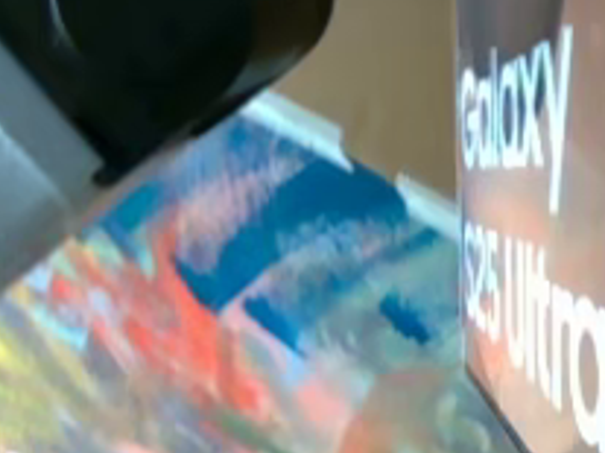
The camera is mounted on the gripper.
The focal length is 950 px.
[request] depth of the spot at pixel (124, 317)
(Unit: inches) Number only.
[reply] 46.3
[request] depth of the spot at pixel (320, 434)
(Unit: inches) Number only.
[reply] 44.8
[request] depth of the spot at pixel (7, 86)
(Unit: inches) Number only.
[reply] 10.1
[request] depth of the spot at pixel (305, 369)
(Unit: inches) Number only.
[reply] 42.9
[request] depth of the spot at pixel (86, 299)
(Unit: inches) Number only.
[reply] 46.8
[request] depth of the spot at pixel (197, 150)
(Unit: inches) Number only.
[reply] 39.1
